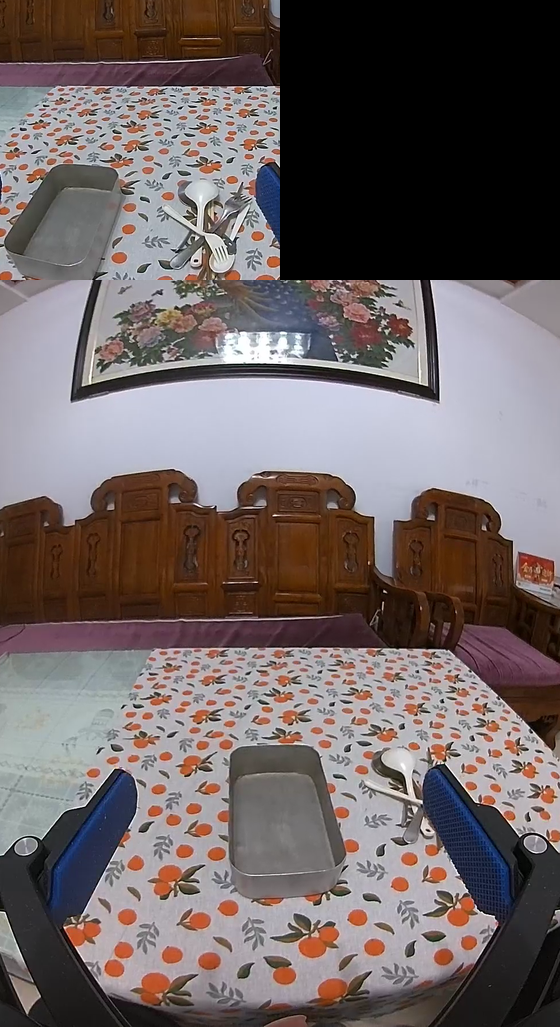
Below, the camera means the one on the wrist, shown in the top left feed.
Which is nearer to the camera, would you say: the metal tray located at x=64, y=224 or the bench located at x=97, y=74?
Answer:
the metal tray
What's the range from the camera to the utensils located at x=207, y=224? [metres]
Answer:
0.46 m
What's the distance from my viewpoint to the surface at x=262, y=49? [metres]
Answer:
1.39 m
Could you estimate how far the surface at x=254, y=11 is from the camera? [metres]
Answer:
1.35 m
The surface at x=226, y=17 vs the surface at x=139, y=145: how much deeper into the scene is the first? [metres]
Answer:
0.71 m
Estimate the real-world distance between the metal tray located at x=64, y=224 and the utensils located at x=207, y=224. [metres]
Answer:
0.22 m
